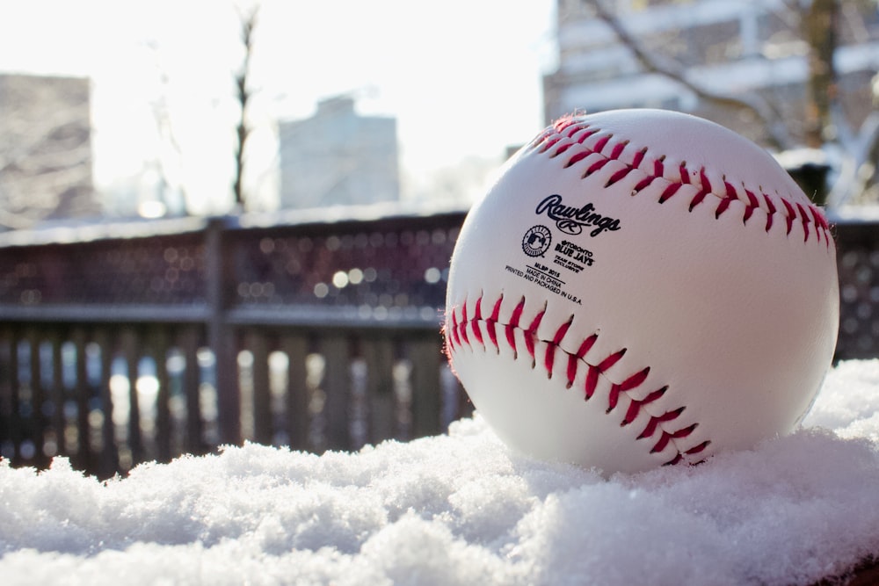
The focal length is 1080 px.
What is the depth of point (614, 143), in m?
0.208
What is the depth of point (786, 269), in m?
0.201
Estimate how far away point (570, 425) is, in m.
0.204
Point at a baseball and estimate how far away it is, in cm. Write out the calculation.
Location: (641, 293)
Edges: (447, 314), (834, 275)
Size in pixels = √((834 − 447)² + (314 − 275)²) = 389 px
Physical size ≈ 7.3 cm
Distance from the camera = focal length × physical size / size in pixels = 1080 × 7.3 / 389 = 20.3 cm
